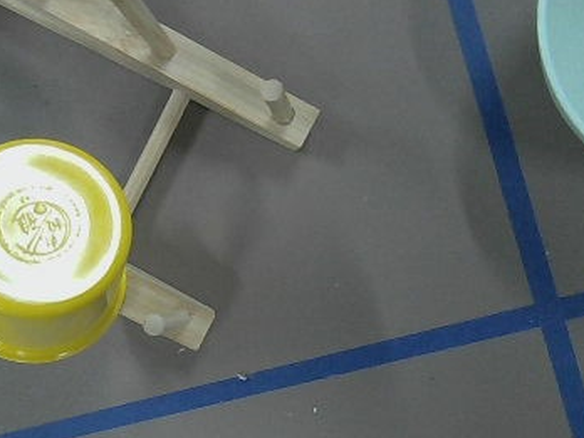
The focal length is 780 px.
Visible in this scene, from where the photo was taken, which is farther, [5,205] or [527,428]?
[527,428]

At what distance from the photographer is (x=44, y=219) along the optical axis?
265 millimetres

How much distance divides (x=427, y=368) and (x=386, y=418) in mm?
29

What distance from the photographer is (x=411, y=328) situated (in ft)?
1.152

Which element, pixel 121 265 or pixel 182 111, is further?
pixel 182 111

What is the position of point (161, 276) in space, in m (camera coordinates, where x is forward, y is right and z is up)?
(0.364, -0.061, -0.027)

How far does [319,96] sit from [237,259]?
0.272ft

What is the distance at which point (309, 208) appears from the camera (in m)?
0.359

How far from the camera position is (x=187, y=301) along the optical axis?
34.9cm

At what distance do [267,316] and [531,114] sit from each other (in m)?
0.144

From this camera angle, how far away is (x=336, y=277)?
0.356 m

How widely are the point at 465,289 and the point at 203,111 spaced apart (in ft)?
0.470

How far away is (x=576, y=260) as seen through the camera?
0.346 meters

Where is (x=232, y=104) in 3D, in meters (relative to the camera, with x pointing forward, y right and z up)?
(0.338, -0.026, 0.049)

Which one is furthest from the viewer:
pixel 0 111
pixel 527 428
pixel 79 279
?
pixel 0 111

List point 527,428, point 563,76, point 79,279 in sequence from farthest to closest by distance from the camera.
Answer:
1. point 527,428
2. point 563,76
3. point 79,279

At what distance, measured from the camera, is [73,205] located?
0.269 meters

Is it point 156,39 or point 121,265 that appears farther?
point 156,39

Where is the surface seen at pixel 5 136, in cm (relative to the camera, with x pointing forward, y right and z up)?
(37.5, -14.1, 4.1)

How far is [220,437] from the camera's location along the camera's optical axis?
1.168 feet

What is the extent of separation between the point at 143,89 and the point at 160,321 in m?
0.123

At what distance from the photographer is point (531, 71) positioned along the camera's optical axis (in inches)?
13.89

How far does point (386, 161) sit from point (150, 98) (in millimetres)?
114
